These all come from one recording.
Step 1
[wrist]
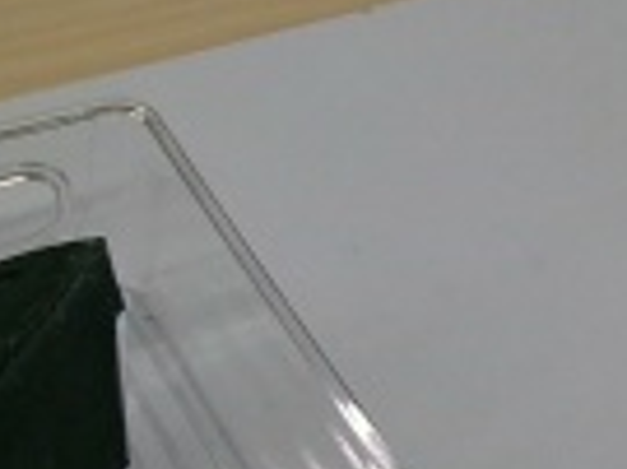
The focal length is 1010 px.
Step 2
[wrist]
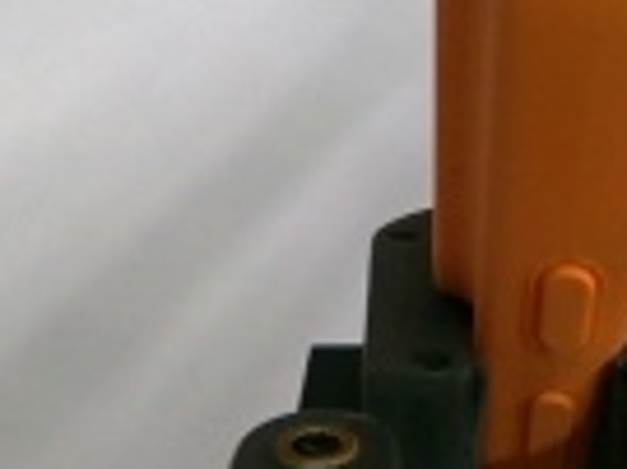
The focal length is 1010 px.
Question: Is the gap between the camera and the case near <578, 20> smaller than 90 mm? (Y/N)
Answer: Y

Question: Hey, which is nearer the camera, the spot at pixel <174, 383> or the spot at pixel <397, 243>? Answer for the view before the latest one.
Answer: the spot at pixel <174, 383>

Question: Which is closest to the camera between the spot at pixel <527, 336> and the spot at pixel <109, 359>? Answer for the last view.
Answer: the spot at pixel <527, 336>

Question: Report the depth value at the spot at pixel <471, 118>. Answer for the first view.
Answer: 397 mm

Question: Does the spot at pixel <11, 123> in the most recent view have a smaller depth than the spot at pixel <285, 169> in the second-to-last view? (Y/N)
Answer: Y

